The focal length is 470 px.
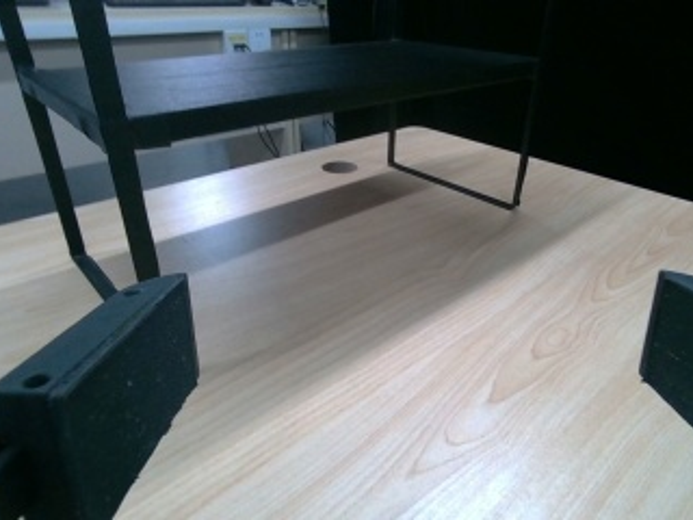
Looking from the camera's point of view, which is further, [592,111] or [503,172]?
[592,111]

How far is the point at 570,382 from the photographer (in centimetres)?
37.8

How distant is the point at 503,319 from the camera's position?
45.5cm

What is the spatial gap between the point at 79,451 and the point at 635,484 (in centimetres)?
34.8

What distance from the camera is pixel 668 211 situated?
689mm

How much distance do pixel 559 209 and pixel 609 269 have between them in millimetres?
178

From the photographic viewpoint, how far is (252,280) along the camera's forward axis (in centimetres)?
51.8

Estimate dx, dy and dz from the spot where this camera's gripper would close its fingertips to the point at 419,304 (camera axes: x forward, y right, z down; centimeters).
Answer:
(36.4, 6.0, 3.8)

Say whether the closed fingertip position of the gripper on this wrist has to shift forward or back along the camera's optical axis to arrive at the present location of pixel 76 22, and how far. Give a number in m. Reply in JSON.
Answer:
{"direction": "forward", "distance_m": 0.136}

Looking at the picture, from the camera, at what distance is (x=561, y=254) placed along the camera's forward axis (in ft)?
1.866

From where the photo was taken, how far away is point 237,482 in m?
0.304

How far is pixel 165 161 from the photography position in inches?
68.36

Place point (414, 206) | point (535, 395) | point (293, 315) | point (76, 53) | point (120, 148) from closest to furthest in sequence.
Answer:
point (120, 148)
point (535, 395)
point (293, 315)
point (414, 206)
point (76, 53)

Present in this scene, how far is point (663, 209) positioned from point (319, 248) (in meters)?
0.533

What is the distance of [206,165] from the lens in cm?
184.7

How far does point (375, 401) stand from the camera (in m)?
0.363

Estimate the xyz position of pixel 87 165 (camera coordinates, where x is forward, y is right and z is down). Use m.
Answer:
(1.577, -0.849, -0.310)

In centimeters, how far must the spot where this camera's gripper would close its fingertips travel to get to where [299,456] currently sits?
24.7

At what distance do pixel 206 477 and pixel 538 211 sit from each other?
575mm

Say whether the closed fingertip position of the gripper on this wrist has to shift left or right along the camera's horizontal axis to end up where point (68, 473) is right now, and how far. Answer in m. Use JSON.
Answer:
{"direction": "left", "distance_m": 0.050}

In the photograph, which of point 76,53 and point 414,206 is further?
point 76,53

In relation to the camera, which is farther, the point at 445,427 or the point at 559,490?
the point at 445,427

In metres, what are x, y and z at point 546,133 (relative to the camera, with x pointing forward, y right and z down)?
(1.168, 0.508, -0.321)

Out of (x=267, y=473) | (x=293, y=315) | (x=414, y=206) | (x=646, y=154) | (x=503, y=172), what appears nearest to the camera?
(x=267, y=473)

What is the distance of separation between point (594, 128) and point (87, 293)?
3.532 ft

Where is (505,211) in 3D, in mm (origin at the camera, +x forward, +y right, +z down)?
(686, 236, -72)

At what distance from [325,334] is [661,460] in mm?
275
